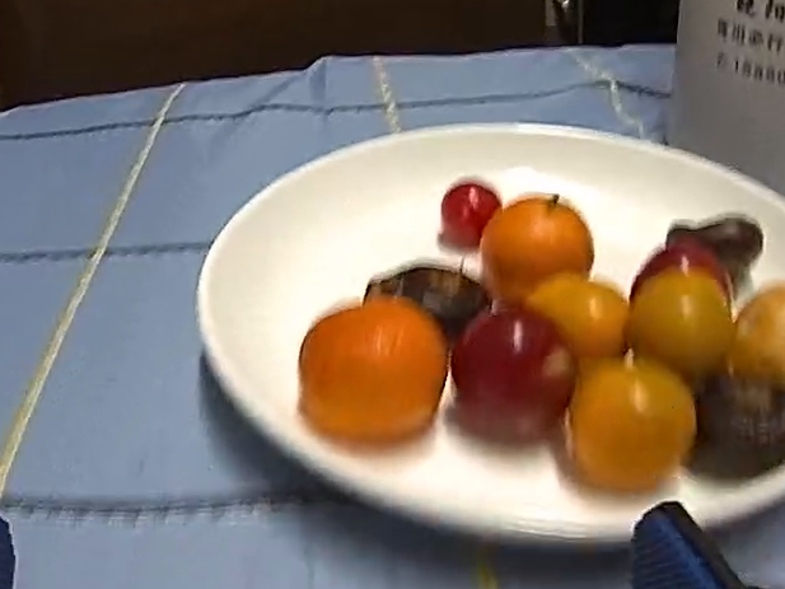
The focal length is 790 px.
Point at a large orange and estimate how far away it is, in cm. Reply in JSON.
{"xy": [377, 359], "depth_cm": 22.9}
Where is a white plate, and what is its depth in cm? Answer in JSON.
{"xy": [355, 215], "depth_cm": 35.7}
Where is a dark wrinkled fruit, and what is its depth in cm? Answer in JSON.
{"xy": [751, 422], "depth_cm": 20.4}
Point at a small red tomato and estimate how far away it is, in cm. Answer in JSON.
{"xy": [468, 204], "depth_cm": 33.3}
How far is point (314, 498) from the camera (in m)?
0.242
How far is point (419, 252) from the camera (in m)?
0.345
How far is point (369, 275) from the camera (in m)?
0.333
